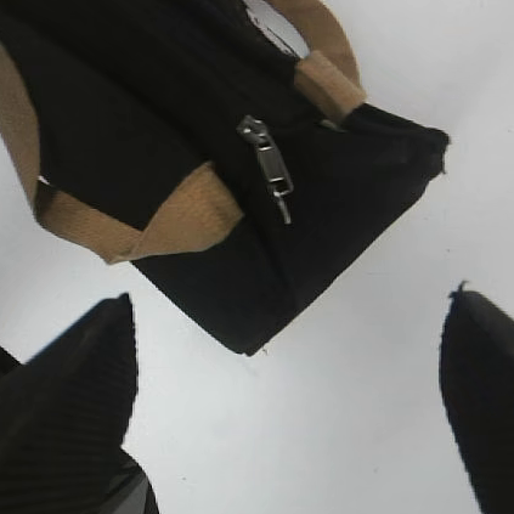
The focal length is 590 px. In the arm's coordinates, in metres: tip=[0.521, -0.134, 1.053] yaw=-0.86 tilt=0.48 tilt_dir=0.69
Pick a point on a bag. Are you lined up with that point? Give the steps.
Bag: pixel (79, 57)
Spot straight below the gripper: (280, 280)
Offset right in the image: about -0.083 m
Offset up in the image: about 0.099 m
Image right, in the arm's axes = (cos(yaw), sin(yaw)) = (cos(-0.86), sin(-0.86)) = (0.652, -0.758)
Image up, in the arm's axes = (-sin(yaw), cos(yaw)) = (0.758, 0.652)
Move = offset right * image right + offset up * image up = -0.083 * (0.652, -0.758) + 0.099 * (0.758, 0.652) = (0.021, 0.127) m
Goal = tip + move = (0.521, -0.134) + (0.021, 0.127) = (0.542, -0.007) m
Distance to move = sqrt(0.021^2 + 0.127^2) = 0.129 m
Lined up (within 0.02 m)? 0.129 >= 0.02, so no
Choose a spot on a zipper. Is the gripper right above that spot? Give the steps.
Zipper: pixel (252, 130)
Spot straight below the gripper: (280, 280)
Offset right in the image: about -0.012 m
Offset up in the image: about 0.064 m
Image right, in the arm's axes = (cos(yaw), sin(yaw)) = (cos(-0.86), sin(-0.86)) = (0.652, -0.758)
Image up, in the arm's axes = (-sin(yaw), cos(yaw)) = (0.758, 0.652)
Move = offset right * image right + offset up * image up = -0.012 * (0.652, -0.758) + 0.064 * (0.758, 0.652) = (0.041, 0.051) m
Goal = tip + move = (0.521, -0.134) + (0.041, 0.051) = (0.562, -0.083) m
Distance to move = sqrt(0.041^2 + 0.051^2) = 0.065 m
Lined up (within 0.02 m)? 0.065 >= 0.02, so no
